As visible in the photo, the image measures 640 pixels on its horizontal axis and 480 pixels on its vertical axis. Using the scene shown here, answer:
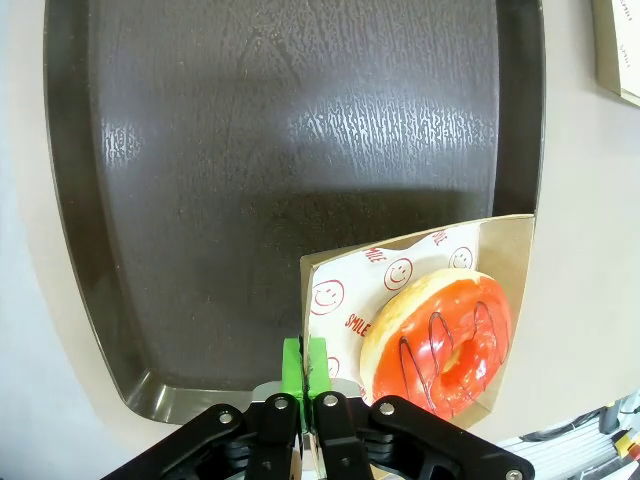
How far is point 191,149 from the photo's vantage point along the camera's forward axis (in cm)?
19.8

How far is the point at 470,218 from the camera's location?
0.219 metres

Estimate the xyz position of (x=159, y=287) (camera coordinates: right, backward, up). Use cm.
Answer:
(-10.4, -22.8, -2.7)

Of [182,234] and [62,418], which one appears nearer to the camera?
[182,234]

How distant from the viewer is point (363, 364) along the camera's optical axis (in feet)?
0.528

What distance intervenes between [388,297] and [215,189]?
118 mm

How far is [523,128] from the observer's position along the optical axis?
18.3cm

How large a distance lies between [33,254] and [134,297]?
92 millimetres

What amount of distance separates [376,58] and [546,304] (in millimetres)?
231

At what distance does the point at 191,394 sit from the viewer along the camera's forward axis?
0.260 metres

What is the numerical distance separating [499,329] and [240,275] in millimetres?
158

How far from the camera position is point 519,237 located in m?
0.177

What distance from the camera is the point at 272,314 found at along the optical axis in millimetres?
239

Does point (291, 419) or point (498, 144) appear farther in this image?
point (498, 144)

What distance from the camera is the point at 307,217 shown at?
216 mm

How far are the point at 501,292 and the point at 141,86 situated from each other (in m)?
0.232

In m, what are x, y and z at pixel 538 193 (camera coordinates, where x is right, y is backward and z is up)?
(0.132, -0.184, 0.032)

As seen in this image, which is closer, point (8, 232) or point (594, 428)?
point (8, 232)

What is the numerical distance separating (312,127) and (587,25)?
0.740ft

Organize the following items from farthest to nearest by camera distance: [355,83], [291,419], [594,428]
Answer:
1. [594,428]
2. [355,83]
3. [291,419]

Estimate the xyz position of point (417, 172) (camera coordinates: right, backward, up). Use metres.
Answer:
(0.062, -0.208, 0.045)

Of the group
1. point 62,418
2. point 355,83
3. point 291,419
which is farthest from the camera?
point 62,418

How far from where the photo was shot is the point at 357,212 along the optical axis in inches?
8.52
